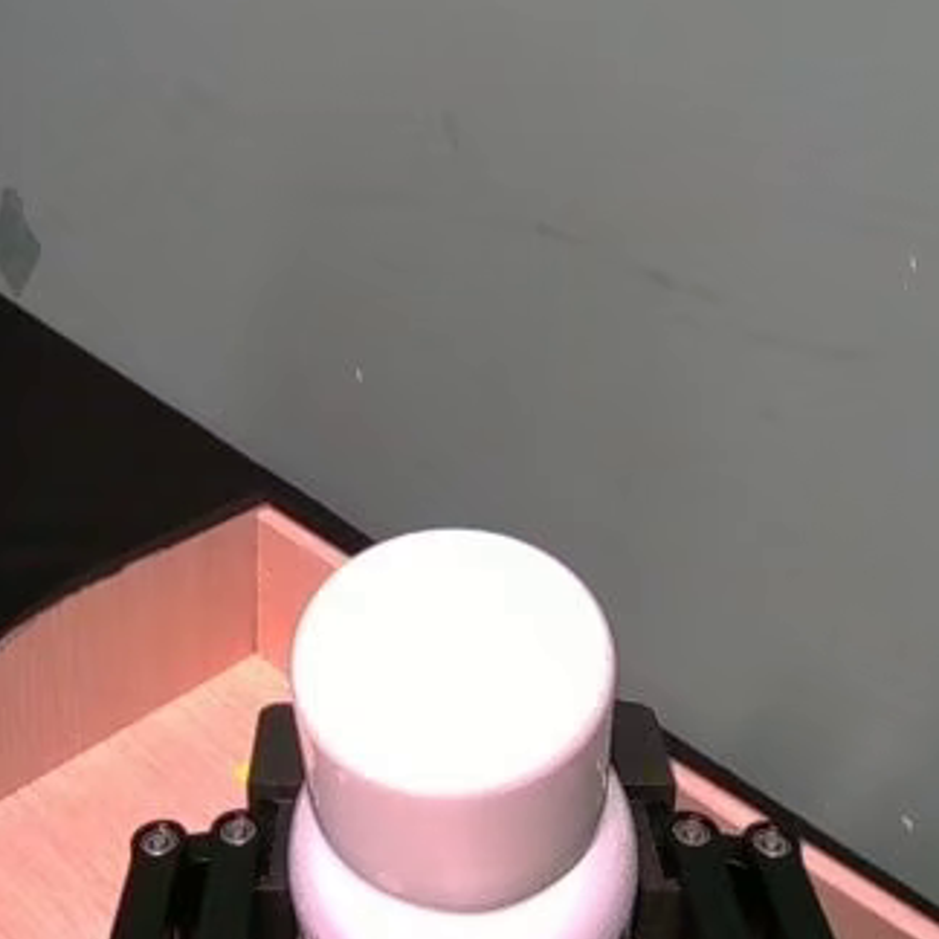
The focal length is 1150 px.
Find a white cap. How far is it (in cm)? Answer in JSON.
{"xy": [453, 670], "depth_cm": 12.2}
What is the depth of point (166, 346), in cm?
66.7
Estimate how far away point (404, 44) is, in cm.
46.5
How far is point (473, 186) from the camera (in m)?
0.461
